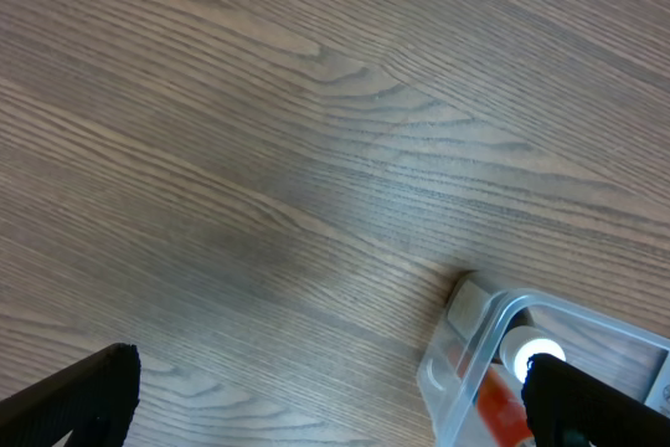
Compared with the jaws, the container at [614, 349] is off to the right.
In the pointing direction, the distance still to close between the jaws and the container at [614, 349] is 19.6 cm.
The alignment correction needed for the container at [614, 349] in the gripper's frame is 24.8 cm to the right and 17.9 cm down.
